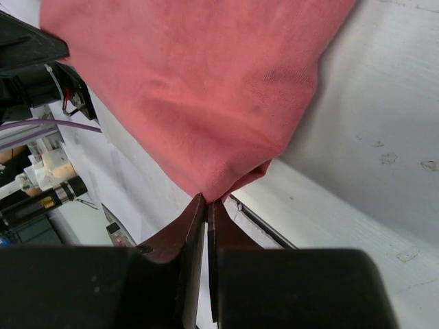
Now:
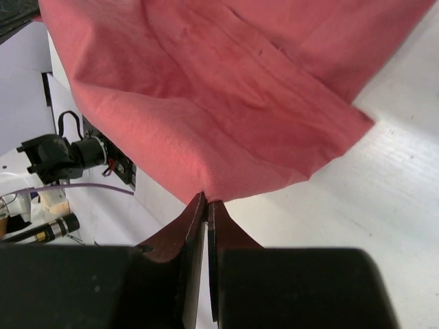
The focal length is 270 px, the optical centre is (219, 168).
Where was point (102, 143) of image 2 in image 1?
[50, 69]
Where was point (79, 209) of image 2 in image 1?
[80, 169]
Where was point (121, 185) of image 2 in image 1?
[91, 125]
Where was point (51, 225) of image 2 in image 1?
[56, 190]
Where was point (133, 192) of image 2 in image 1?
[100, 129]
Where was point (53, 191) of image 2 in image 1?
[55, 153]
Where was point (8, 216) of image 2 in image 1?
[32, 187]
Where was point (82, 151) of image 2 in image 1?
[23, 79]
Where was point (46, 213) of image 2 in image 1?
[51, 178]
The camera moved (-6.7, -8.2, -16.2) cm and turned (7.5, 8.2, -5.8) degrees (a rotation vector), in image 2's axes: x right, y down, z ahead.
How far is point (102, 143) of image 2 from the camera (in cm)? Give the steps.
In image 1: (50, 69)
Lens distortion: small
With the camera's turn undone = (50, 69) rotated by (-7.5, -8.2, 5.8) degrees = (10, 80)
Disparity in x = 10 - 102 = -92 px
Pixels from centre = 10 - 219 = -209 px
Depth = (focal length · move right - pixels from centre · move ahead) / disparity = (270 · (-6.7) - (-209) · (-16.2)) / (-92) = (-1809 - 3385.8) / (-92) = -5194.8 / (-92) = 56.5 cm
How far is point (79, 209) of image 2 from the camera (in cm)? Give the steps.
In image 1: (80, 169)
Lens distortion: small
With the camera's turn undone = (80, 169) rotated by (-7.5, -8.2, 5.8) degrees = (25, 189)
Disparity in x = 25 - 79 = -54 px
Pixels from centre = 25 - 219 = -194 px
Depth = (focal length · move right - pixels from centre · move ahead) / disparity = (270 · (-6.7) - (-194) · (-16.2)) / (-54) = (-1809 - 3142.8) / (-54) = -4951.8 / (-54) = 91.7 cm
